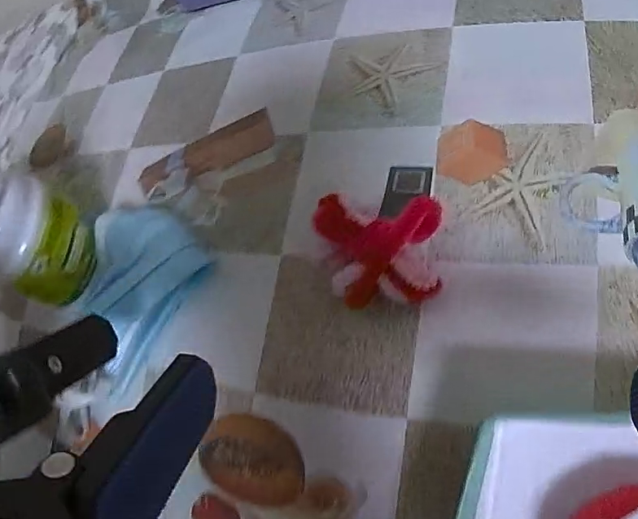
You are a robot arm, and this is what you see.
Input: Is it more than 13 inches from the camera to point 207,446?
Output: No.
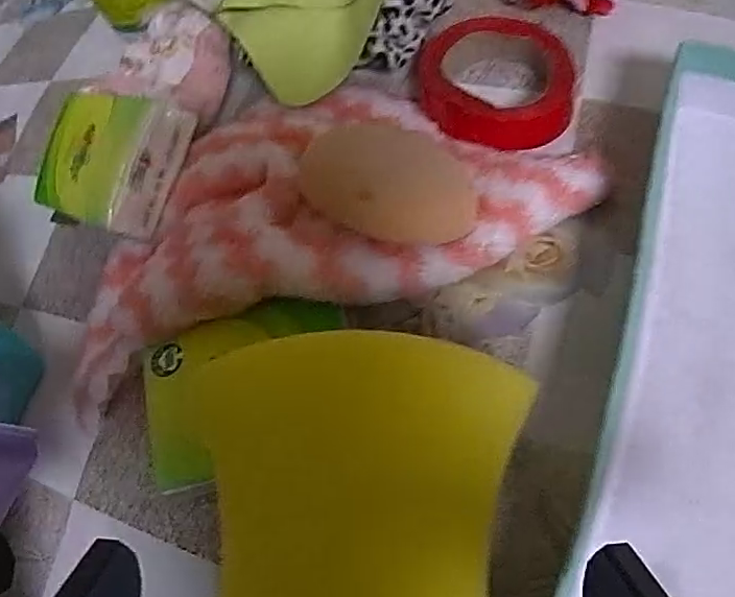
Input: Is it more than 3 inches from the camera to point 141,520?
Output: Yes.
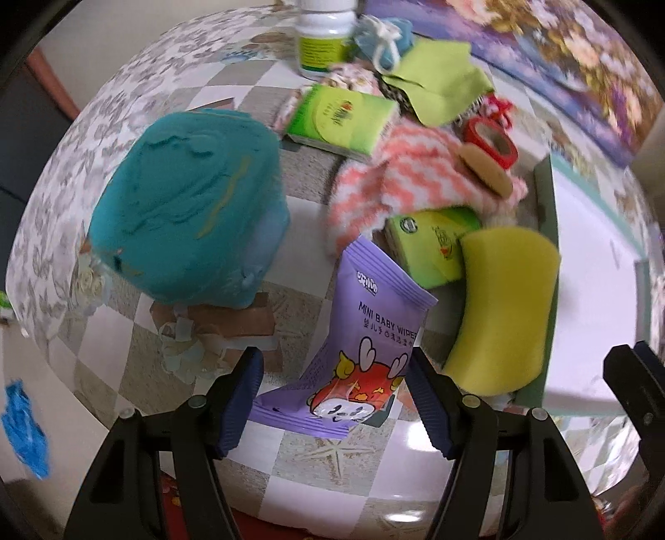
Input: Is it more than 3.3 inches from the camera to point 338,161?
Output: Yes.
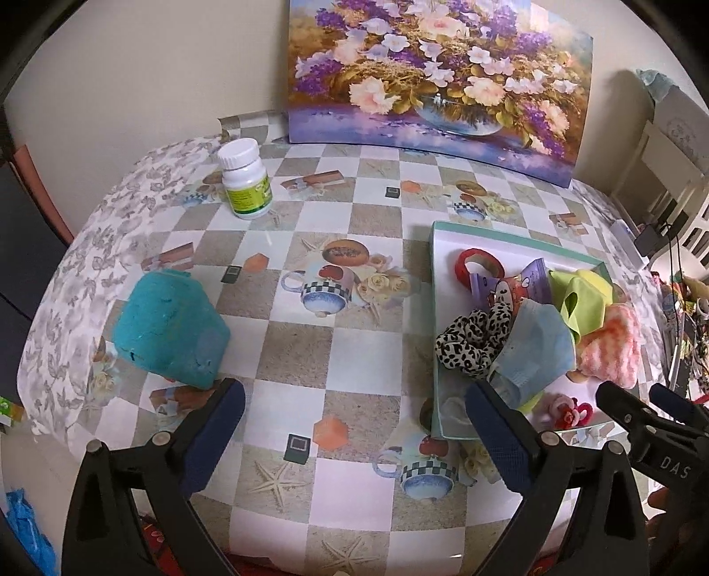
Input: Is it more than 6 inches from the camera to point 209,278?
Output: Yes.
